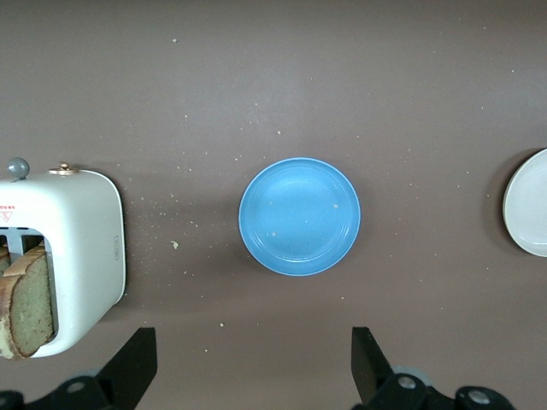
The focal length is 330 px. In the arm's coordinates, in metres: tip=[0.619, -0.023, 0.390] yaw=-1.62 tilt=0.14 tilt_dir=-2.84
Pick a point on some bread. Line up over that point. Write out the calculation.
Bread: pixel (26, 296)
Going straight down, the gripper lands at: (258, 195)
Offset right in the picture ≈ -0.252 m
Offset up in the picture ≈ -0.068 m
Picture right, in the arm's axes = (cos(yaw), sin(yaw)) = (cos(-1.62), sin(-1.62)) = (-0.049, -0.999)
Picture up, in the arm's axes = (-sin(yaw), cos(yaw)) = (0.999, -0.049)
Move = offset right * picture right + offset up * picture up = -0.252 * (-0.049, -0.999) + (-0.068) * (0.999, -0.049) = (-0.056, 0.255) m
Target = tip + move = (0.619, -0.023) + (-0.056, 0.255) = (0.563, 0.232) m
Length of the move = sqrt((-0.056)^2 + 0.255^2) = 0.261 m
Lined up before moving (within 0.02 m)? 0.261 >= 0.02, so no
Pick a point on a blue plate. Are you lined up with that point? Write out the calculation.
Blue plate: pixel (299, 208)
Going straight down, the gripper lands at: (258, 195)
Offset right in the picture ≈ 0.068 m
Offset up in the picture ≈ -0.026 m
Picture right, in the arm's axes = (cos(yaw), sin(yaw)) = (cos(-1.62), sin(-1.62)) = (-0.049, -0.999)
Picture up, in the arm's axes = (-sin(yaw), cos(yaw)) = (0.999, -0.049)
Move = offset right * picture right + offset up * picture up = 0.068 * (-0.049, -0.999) + (-0.026) * (0.999, -0.049) = (-0.029, -0.067) m
Target = tip + move = (0.619, -0.023) + (-0.029, -0.067) = (0.590, -0.090) m
Length of the move = sqrt((-0.029)^2 + (-0.067)^2) = 0.073 m
Lined up (within 0.02 m)? 0.073 >= 0.02, so no
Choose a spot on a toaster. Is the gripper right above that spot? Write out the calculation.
Toaster: pixel (65, 207)
Going straight down, the gripper lands at: (258, 195)
Offset right in the picture ≈ -0.228 m
Offset up in the picture ≈ 0.018 m (measured parallel to the ground, though from here the point appears below the landing spot)
Picture right, in the arm's axes = (cos(yaw), sin(yaw)) = (cos(-1.62), sin(-1.62)) = (-0.049, -0.999)
Picture up, in the arm's axes = (-sin(yaw), cos(yaw)) = (0.999, -0.049)
Move = offset right * picture right + offset up * picture up = -0.228 * (-0.049, -0.999) + 0.018 * (0.999, -0.049) = (0.029, 0.227) m
Target = tip + move = (0.619, -0.023) + (0.029, 0.227) = (0.648, 0.204) m
Length of the move = sqrt(0.029^2 + 0.227^2) = 0.229 m
Lined up (within 0.02 m)? 0.229 >= 0.02, so no
